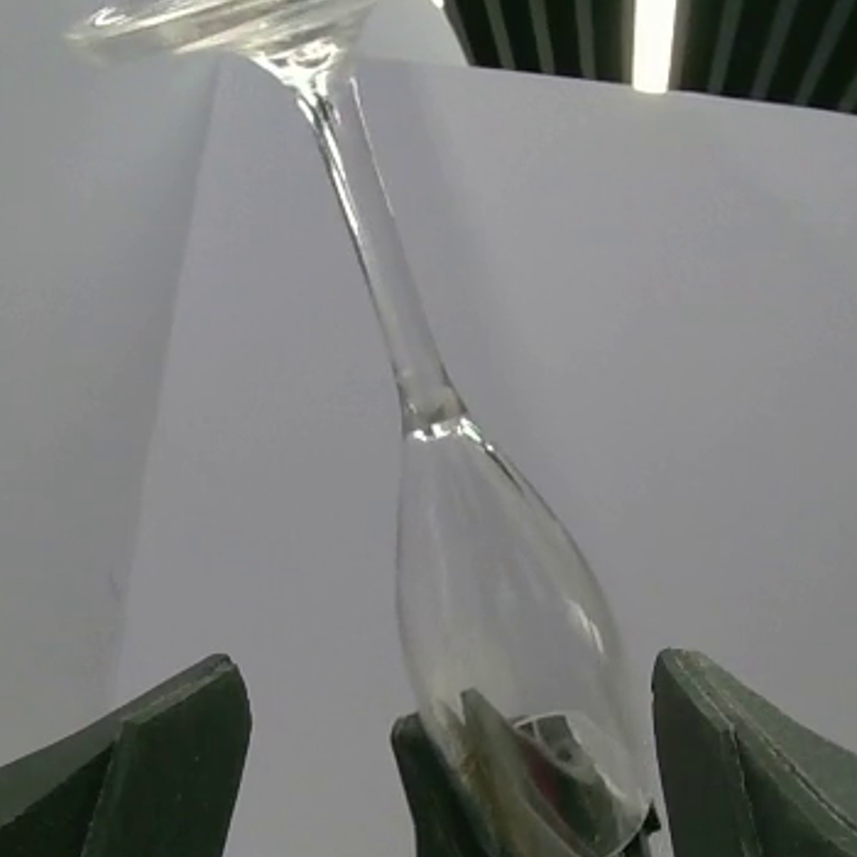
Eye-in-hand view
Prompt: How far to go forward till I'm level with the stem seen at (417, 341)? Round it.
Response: 7 centimeters in the pointing direction.

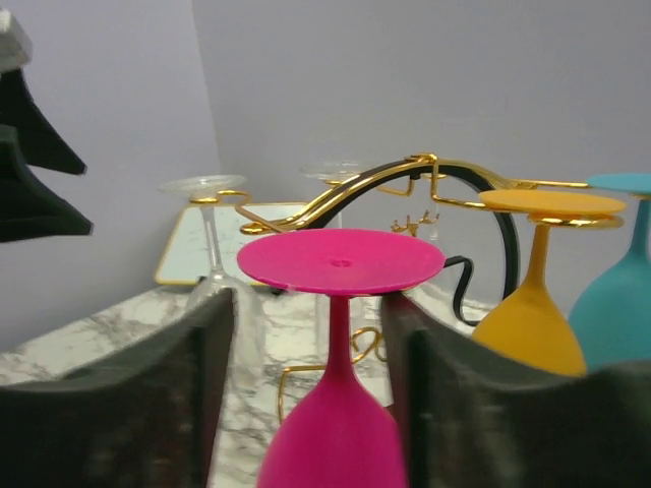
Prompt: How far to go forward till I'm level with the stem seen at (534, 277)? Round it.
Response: 6 centimeters in the pointing direction.

